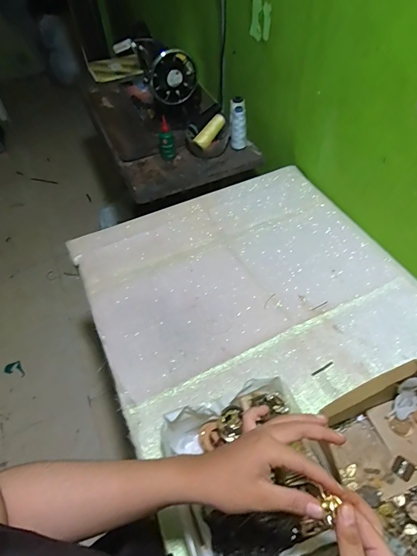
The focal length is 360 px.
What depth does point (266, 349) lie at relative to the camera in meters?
0.64

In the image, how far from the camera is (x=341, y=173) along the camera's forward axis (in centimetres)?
79.3

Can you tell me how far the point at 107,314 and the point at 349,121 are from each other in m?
0.61

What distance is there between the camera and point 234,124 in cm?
97.0

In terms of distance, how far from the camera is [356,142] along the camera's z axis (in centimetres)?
72.2

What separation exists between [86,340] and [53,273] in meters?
0.42

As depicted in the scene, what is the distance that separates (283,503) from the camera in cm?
30.8

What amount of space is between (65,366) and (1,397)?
0.807 feet

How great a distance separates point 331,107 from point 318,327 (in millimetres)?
460

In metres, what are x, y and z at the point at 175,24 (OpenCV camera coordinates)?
(-0.117, -0.908, 1.294)

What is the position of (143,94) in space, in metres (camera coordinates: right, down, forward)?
(-0.217, -0.611, 1.204)

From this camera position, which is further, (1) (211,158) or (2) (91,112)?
(2) (91,112)

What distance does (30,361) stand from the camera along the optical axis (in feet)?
4.77

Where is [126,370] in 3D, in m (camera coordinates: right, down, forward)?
(-0.142, 0.159, 0.619)

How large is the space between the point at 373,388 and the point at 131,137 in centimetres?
92.7

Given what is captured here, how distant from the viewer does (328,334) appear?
2.130 feet

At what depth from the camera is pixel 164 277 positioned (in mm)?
761

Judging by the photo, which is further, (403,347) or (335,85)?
(335,85)

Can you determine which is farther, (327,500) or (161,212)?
(161,212)

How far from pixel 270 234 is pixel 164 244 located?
0.24 meters

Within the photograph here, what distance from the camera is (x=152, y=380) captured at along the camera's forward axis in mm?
610

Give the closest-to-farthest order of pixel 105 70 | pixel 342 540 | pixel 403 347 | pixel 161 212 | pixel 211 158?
pixel 342 540 < pixel 403 347 < pixel 161 212 < pixel 211 158 < pixel 105 70

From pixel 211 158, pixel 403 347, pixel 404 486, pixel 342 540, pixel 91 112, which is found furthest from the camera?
pixel 91 112
